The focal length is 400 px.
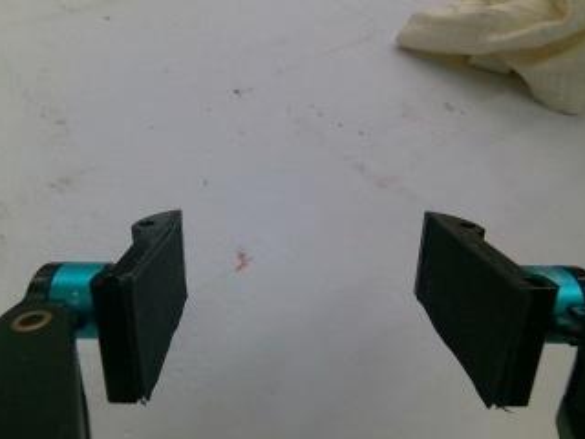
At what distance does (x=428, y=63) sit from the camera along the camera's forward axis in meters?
0.321

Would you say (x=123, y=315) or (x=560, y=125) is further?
(x=560, y=125)

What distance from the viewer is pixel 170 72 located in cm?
28.1

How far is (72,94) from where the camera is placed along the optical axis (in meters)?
0.254

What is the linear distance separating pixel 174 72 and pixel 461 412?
26.6cm

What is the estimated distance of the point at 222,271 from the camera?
18.0cm

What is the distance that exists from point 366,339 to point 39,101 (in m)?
0.246

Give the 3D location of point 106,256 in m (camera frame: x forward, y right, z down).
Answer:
(0.179, -0.087, 0.017)

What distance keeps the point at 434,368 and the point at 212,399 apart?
89 mm

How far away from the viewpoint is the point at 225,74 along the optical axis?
284mm

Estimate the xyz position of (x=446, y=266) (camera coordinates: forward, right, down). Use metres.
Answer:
(0.094, 0.035, 0.011)

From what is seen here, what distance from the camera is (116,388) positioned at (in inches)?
2.87

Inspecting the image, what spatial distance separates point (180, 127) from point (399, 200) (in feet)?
0.452

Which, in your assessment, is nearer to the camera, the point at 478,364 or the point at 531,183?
the point at 478,364

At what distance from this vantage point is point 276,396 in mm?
149

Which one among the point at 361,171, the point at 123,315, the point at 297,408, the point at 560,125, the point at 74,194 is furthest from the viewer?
the point at 560,125

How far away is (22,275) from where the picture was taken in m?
0.168
